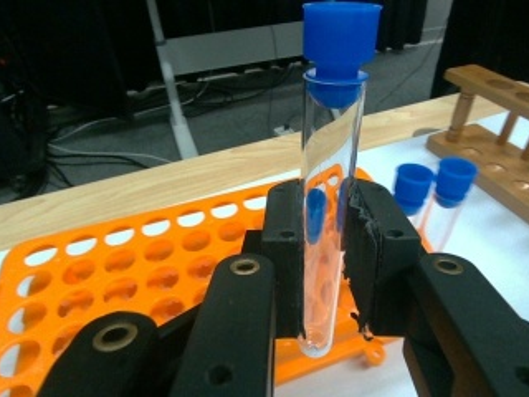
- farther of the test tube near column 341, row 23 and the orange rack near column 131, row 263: The orange rack
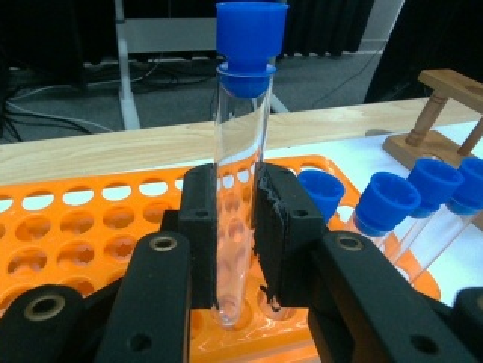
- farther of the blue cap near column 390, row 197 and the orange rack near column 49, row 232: The orange rack
